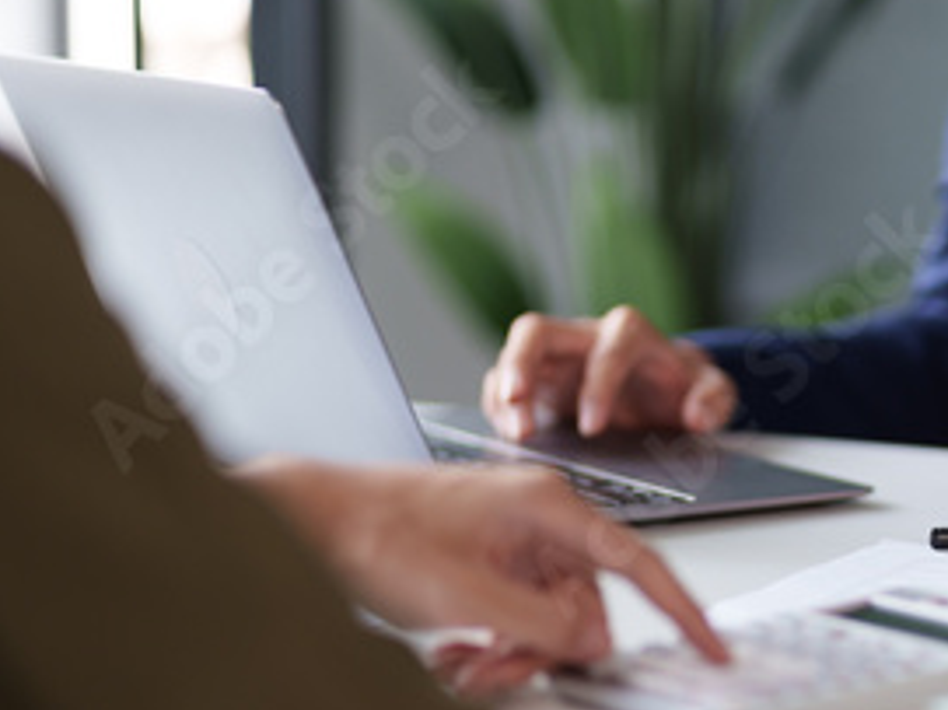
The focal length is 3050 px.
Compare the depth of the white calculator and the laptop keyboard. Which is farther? The laptop keyboard.
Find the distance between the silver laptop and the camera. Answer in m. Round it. 1.2 metres.
